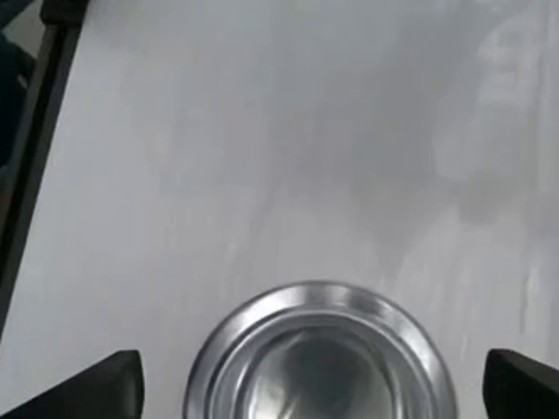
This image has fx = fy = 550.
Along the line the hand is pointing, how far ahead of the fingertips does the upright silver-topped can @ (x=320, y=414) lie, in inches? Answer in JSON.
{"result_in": 0.2}

